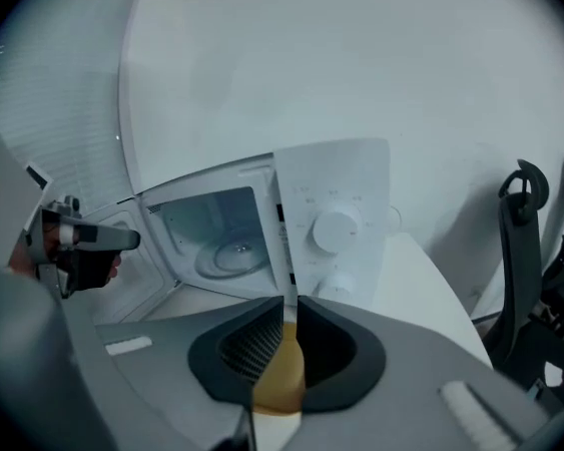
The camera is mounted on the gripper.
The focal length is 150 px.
From the viewpoint of this photo, the open microwave located at (321,221) is 11.8 cm away.
From the viewpoint of this photo, the tabletop located at (414,281) is 21.9 cm away.
From the viewpoint of this photo, the spot at (173,256) is 34.0 cm away.
From the viewpoint of this photo, the spot at (403,160) is 35.6 cm away.
From the viewpoint of this photo, the spot at (295,102) is 38.8 cm away.
